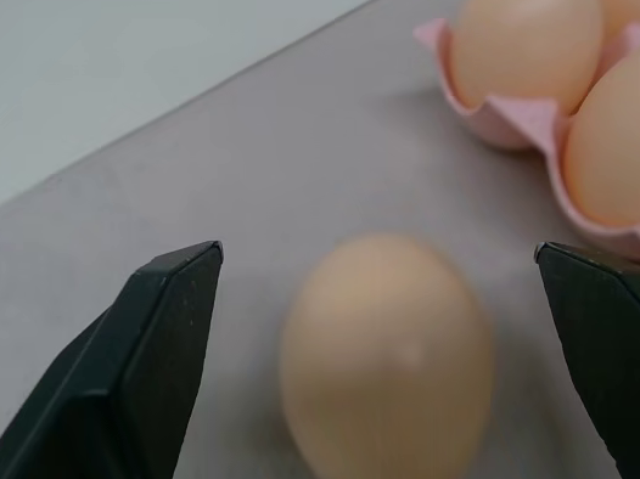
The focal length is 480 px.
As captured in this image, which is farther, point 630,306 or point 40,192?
point 40,192

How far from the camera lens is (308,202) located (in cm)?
13.3

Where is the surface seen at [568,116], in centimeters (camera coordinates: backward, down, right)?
(-11.0, -2.9, 5.9)

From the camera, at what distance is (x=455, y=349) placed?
0.081 meters

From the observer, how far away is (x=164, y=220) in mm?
132

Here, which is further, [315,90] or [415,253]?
[315,90]

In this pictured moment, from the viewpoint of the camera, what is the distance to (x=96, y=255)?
0.417 ft

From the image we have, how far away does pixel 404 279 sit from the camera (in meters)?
0.088

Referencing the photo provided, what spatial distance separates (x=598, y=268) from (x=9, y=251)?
14.0 cm

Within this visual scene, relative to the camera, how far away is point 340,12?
190 mm

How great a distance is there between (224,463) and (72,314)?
0.188 ft

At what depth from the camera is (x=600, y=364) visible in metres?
0.078

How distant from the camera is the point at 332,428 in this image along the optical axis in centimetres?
8.0

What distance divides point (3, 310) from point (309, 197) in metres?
0.082

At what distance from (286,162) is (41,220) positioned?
7.1 cm

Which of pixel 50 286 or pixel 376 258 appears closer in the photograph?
pixel 376 258

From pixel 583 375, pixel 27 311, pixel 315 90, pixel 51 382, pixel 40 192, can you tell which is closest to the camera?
pixel 51 382

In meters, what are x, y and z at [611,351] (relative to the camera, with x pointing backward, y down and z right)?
(-0.075, 0.018, 0.047)

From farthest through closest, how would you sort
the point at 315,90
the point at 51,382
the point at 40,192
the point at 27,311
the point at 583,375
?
the point at 315,90 > the point at 40,192 > the point at 27,311 > the point at 583,375 > the point at 51,382

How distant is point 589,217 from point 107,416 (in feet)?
0.320

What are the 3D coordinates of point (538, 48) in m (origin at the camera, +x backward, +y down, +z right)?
(-0.108, -0.044, 0.050)

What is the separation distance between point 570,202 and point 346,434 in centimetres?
7.0

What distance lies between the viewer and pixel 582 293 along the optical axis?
0.280 ft
